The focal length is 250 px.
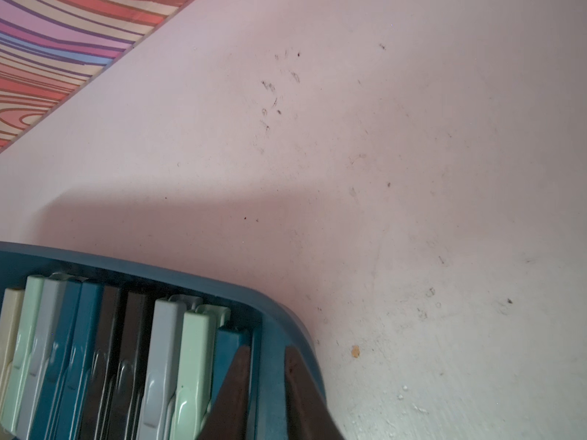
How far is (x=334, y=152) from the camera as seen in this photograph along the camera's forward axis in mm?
207

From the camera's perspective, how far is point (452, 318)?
6.70 inches

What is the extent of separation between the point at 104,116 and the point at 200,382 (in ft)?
1.012

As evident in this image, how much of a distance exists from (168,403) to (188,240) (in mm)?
120

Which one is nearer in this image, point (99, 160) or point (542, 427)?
point (542, 427)

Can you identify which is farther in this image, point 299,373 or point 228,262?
point 228,262

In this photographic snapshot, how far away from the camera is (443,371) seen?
0.547ft

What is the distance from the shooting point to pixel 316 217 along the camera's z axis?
201 millimetres

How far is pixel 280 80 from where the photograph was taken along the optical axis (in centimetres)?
23.2

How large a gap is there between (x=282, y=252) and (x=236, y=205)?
5.9cm

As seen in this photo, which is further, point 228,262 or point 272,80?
point 272,80

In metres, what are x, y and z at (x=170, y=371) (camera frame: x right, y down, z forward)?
(-0.091, 0.104, 0.172)

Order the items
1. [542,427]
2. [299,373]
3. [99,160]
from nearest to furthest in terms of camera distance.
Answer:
[299,373]
[542,427]
[99,160]

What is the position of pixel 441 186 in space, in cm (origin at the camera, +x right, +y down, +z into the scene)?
(10.2, -2.2, 18.5)

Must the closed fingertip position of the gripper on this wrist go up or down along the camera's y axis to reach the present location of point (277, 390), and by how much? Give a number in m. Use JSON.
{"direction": "down", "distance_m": 0.068}

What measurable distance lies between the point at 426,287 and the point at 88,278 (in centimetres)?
28.2

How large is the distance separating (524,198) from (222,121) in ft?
0.785

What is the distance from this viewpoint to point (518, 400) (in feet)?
0.515

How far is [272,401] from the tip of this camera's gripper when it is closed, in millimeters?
117

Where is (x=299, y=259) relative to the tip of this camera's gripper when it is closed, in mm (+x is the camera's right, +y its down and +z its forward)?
(13, -21, 103)

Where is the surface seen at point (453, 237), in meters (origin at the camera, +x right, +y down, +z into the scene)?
(0.106, 0.011, 0.178)

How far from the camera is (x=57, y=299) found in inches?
8.29

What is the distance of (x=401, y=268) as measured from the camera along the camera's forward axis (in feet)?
0.595

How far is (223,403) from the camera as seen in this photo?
0.213 ft

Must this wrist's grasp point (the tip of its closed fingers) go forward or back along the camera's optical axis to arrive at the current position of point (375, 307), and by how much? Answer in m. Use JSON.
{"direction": "forward", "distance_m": 0.086}

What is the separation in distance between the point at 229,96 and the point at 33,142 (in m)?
0.315

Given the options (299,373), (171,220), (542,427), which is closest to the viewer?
(299,373)
